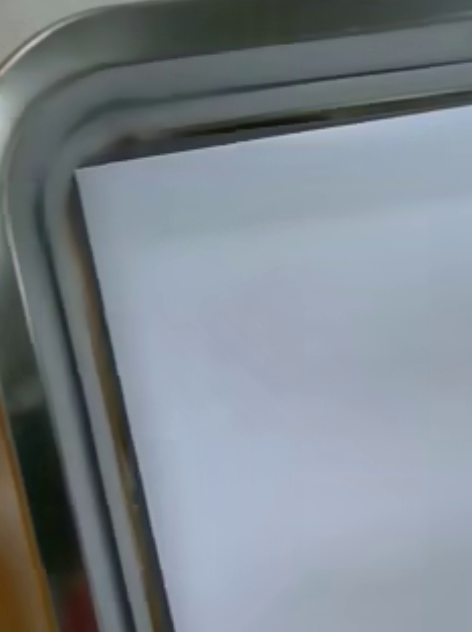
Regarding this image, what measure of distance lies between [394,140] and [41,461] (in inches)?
4.63

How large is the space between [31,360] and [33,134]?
4.7 cm

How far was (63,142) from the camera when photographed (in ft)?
0.607

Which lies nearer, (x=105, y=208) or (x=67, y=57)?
(x=67, y=57)

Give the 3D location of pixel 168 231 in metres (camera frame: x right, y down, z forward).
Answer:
(-0.017, -0.020, 0.200)

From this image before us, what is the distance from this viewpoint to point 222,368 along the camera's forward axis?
0.204 metres

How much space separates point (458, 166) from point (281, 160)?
4.7 cm

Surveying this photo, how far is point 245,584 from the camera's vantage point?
0.207 metres

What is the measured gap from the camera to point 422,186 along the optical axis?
0.209 m

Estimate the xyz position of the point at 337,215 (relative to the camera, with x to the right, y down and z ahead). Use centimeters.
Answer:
(2.6, -2.5, 20.6)

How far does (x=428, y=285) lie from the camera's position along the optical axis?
0.210 m

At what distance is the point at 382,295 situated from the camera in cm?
20.9

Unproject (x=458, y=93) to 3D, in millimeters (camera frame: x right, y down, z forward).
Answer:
(57, -56, 209)

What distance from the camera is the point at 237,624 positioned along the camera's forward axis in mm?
207

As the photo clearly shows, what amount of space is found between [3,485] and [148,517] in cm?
3.8

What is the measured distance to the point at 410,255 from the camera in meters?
0.209

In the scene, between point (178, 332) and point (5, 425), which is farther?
point (178, 332)

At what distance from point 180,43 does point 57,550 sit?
0.366 ft

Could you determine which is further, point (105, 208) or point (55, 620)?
point (105, 208)

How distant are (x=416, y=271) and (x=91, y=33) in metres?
0.098

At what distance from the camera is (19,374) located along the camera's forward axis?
0.170 metres
